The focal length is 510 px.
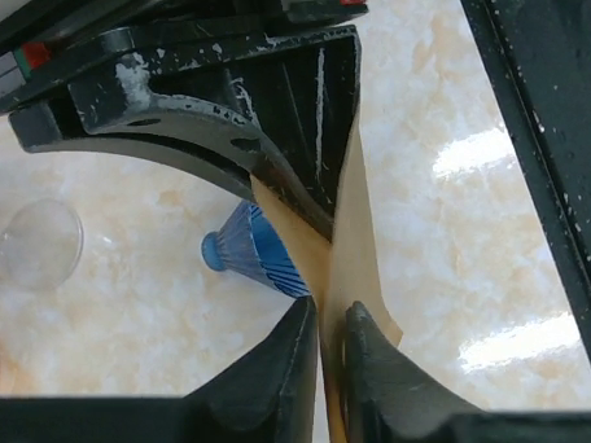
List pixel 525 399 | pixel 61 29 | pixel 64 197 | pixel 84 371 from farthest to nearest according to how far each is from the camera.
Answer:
pixel 64 197
pixel 84 371
pixel 525 399
pixel 61 29

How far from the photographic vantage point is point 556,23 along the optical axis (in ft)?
1.231

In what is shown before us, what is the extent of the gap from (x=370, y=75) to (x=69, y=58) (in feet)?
1.087

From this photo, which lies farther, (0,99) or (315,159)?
(315,159)

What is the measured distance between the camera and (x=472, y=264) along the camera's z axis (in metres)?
0.360

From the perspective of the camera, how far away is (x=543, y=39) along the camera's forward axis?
376 mm

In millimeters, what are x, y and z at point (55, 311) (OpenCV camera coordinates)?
(-209, 79, 448)

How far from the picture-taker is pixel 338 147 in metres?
0.179

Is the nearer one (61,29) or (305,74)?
(61,29)

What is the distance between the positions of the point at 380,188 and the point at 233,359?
0.175 metres

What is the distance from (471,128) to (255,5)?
28.3cm

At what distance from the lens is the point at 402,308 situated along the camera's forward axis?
0.367 m

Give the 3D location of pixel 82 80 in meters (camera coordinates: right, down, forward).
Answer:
(-0.045, -0.030, 0.112)

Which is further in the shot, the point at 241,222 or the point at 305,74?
the point at 241,222

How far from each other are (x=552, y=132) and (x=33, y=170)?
449 mm

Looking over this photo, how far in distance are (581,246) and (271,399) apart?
1.093 ft

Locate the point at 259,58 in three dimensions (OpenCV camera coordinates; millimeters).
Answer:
(-9, -44, 140)

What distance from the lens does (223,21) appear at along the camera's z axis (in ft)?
0.410

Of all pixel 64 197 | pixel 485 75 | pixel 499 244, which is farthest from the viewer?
pixel 64 197

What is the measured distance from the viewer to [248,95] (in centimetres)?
14.0

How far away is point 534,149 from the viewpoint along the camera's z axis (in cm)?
36.4

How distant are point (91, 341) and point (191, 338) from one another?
0.092m

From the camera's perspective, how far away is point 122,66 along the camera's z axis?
0.347 ft
